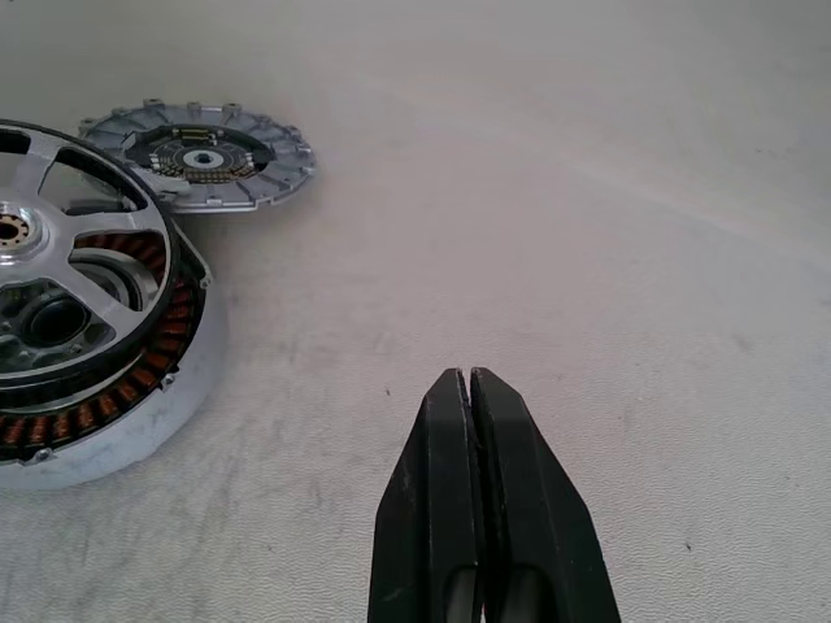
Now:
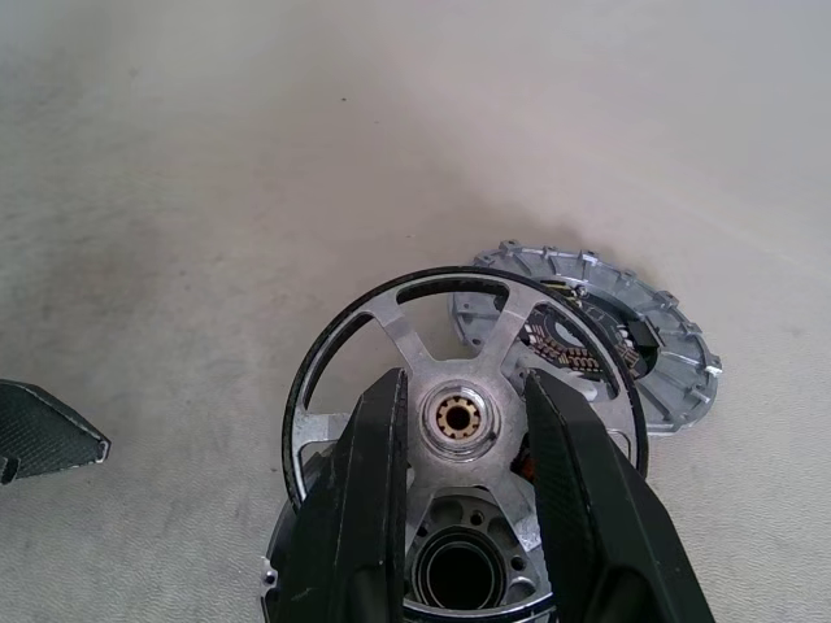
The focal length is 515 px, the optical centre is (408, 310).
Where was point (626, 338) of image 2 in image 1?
[249, 160]
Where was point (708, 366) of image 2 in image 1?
[304, 167]
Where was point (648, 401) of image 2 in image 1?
[241, 191]
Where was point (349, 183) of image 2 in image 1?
[19, 81]
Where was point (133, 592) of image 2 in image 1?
out of view
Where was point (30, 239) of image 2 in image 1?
out of view
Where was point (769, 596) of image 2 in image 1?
[339, 308]
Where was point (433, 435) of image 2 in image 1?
out of view
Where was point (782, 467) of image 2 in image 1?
[366, 230]
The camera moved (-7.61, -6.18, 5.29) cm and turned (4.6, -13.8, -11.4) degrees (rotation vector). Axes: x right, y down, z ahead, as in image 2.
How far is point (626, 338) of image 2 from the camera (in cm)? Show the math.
Same point in image 1: (249, 160)
Lens distortion: small
With the camera's turn undone = (249, 160) rotated by (-4.6, 13.8, 11.4) degrees = (405, 194)
Disparity in x = 405 - 626 = -221 px
Pixels from centre = 405 - 408 = -3 px
Depth = (focal length * move right - pixels from centre * move ahead) / disparity = (515 * (-7.61) - (-3) * 5.29) / (-221) = (-3919.15 - (-15.87)) / (-221) = -3903.28 / (-221) = 17.7 cm
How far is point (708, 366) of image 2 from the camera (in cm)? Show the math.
Same point in image 1: (304, 167)
Lens distortion: small
With the camera's turn undone = (304, 167) rotated by (-4.6, 13.8, 11.4) degrees = (455, 207)
Disparity in x = 455 - 708 = -253 px
Pixels from centre = 455 - 408 = 47 px
Depth = (focal length * move right - pixels from centre * move ahead) / disparity = (515 * (-7.61) - 47 * 5.29) / (-253) = (-3919.15 - 248.63) / (-253) = -4167.78 / (-253) = 16.5 cm
